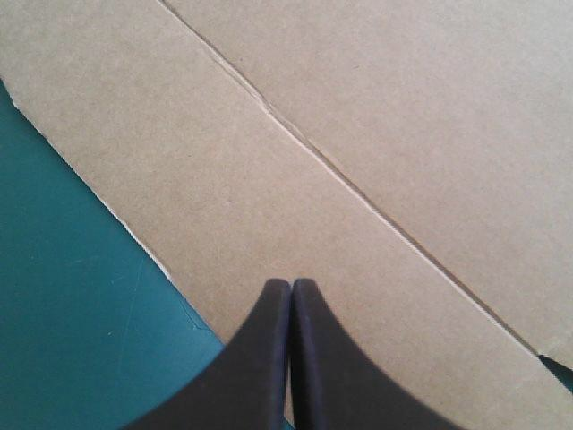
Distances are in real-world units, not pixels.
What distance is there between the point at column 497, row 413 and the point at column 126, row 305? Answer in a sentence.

Taking depth into account, the point at column 497, row 413 and the point at column 126, row 305 are 18.0 centimeters apart.

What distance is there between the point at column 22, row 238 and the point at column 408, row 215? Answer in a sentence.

Taking depth into account, the point at column 22, row 238 and the point at column 408, row 215 are 20.2 centimeters apart.

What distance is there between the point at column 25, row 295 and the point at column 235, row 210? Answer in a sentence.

Taking depth into account, the point at column 25, row 295 and the point at column 235, row 210 are 11.6 centimeters apart.

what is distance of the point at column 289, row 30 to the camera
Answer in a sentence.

The picture puts the point at column 289, row 30 at a depth of 25.9 centimeters.

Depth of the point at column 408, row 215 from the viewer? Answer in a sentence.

As far as I can tell, the point at column 408, row 215 is 22.4 centimeters from the camera.

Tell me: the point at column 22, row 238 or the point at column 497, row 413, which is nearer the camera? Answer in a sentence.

Comparing how far the point at column 22, row 238 and the point at column 497, row 413 are from the camera, the nearer is the point at column 497, row 413.

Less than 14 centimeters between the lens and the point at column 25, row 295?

no

